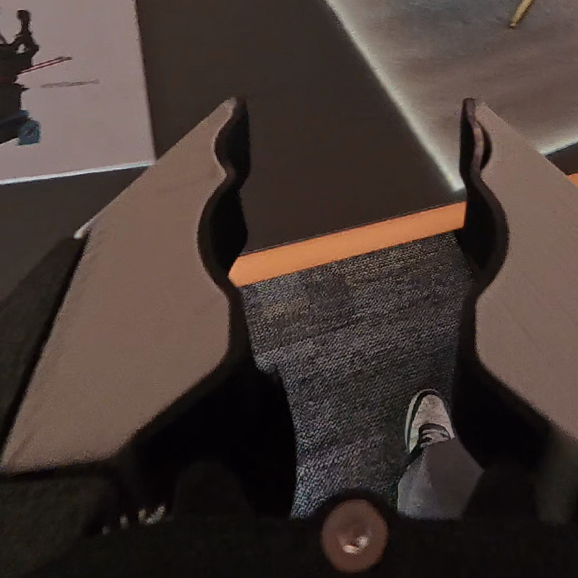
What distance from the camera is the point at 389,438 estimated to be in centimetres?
118.3

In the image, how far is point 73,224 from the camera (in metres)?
0.225

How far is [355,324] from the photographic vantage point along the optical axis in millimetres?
1255

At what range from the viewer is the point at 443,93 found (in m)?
0.260

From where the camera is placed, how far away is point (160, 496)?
7.6 cm

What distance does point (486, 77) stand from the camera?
26.6cm

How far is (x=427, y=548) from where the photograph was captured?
0.184ft

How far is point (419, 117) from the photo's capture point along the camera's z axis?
25.4 cm

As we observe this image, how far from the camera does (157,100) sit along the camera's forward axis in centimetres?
24.8
